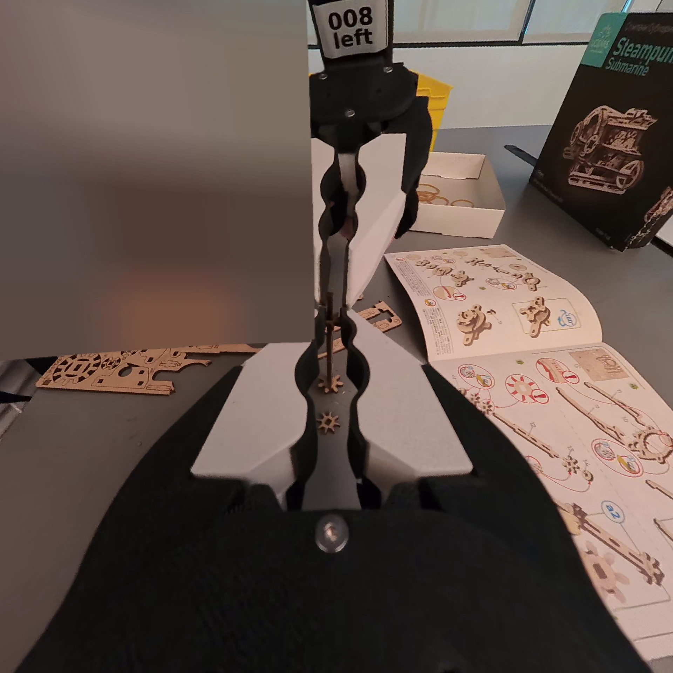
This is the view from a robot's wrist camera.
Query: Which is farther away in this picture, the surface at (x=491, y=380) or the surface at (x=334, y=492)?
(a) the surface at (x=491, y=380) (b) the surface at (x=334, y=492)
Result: a
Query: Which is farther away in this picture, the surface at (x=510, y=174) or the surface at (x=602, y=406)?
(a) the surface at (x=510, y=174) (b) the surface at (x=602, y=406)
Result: a
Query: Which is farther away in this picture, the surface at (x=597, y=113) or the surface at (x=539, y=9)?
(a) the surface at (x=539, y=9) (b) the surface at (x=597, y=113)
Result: a
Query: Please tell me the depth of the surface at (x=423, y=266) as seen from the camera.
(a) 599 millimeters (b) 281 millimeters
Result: b
